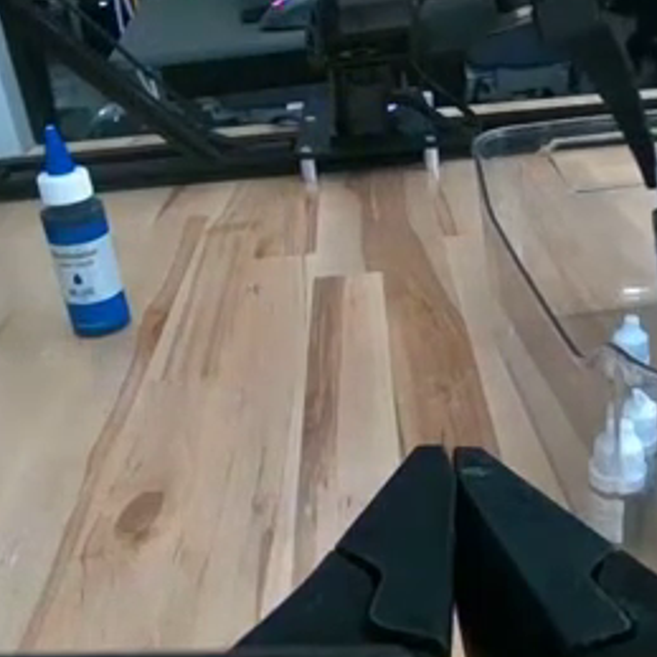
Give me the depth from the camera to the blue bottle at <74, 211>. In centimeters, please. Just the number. 45.1
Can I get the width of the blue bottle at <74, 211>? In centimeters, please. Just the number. 3.3
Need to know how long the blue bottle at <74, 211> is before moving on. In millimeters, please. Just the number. 120
